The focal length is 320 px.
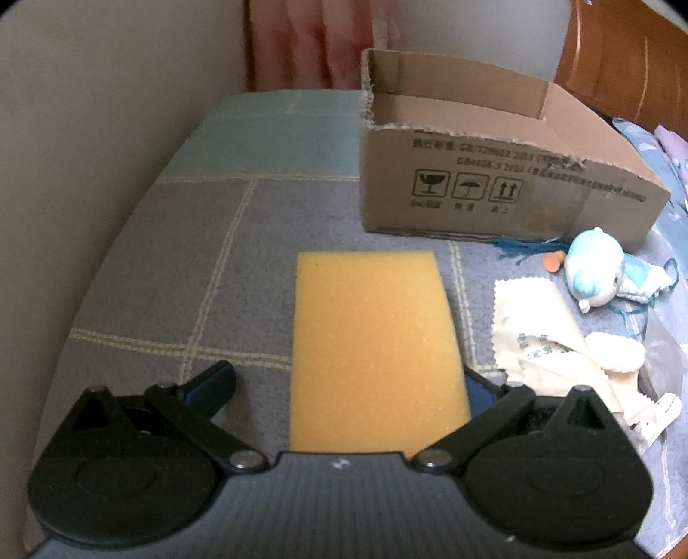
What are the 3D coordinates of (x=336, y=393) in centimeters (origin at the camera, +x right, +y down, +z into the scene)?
(-0.1, 3.8, 11.4)

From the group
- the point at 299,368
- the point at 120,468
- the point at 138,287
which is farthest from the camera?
the point at 138,287

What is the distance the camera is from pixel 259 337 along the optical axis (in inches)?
6.32

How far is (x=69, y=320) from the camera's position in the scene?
167 millimetres

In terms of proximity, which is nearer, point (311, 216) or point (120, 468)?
point (120, 468)

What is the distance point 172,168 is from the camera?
25.8cm

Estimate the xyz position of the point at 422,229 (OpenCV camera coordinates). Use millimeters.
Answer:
(53, -38, 198)

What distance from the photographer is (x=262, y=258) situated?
0.629 feet

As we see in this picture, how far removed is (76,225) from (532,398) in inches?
11.21

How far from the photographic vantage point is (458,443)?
0.07 m

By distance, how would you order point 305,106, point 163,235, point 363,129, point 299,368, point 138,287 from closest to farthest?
1. point 299,368
2. point 363,129
3. point 138,287
4. point 163,235
5. point 305,106

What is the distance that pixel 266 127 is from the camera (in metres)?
0.29

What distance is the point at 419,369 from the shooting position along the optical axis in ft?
0.39

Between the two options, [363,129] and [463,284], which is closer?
[363,129]

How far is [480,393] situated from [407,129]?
0.12m

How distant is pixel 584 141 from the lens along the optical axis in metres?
0.25

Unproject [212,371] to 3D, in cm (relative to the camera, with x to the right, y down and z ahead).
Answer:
(-5.2, 3.4, 12.1)

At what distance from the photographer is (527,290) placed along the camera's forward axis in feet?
0.49

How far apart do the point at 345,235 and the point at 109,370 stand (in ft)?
0.55

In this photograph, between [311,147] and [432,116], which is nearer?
[311,147]

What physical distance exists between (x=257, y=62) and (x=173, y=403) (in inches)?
26.05

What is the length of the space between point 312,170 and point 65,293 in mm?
216
